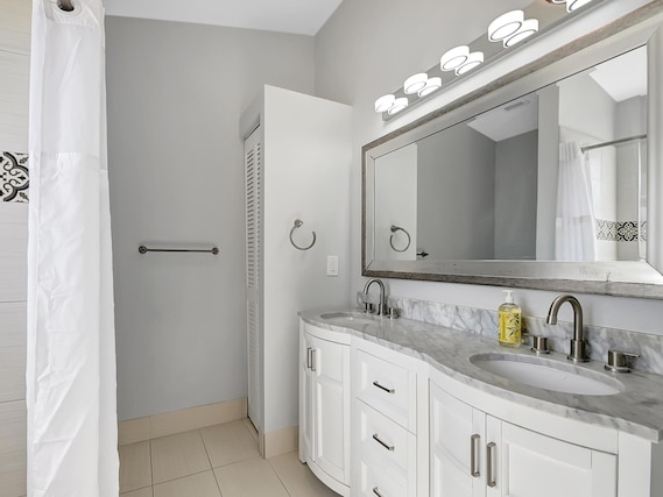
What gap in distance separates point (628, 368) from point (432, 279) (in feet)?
2.53

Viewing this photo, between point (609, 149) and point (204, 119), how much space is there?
225cm

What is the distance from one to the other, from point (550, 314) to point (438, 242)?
672mm

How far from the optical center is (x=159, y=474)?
73.8 inches

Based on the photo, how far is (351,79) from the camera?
90.4 inches

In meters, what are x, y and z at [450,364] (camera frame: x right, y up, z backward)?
(0.35, -0.34, -1.06)

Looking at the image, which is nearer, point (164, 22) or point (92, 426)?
point (92, 426)

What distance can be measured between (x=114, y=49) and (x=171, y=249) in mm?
1316

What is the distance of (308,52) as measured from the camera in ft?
8.95

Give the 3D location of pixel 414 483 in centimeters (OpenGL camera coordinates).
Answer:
(28, -80, -121)

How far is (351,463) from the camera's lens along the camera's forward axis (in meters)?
1.55

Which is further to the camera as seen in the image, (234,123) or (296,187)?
(234,123)

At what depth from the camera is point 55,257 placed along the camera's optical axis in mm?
967

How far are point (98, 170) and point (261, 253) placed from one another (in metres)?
1.09

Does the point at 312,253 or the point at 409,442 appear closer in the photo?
the point at 409,442

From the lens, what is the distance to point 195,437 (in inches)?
89.0

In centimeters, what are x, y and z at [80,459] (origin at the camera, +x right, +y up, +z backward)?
(-71, -60, -97)

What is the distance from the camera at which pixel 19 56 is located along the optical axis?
1.20m

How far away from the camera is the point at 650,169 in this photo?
3.22ft

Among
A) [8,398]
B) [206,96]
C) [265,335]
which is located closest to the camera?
[8,398]

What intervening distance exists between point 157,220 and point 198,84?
99 cm

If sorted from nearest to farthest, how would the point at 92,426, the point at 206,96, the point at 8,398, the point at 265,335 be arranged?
the point at 92,426 < the point at 8,398 < the point at 265,335 < the point at 206,96

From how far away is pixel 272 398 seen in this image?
6.76 feet
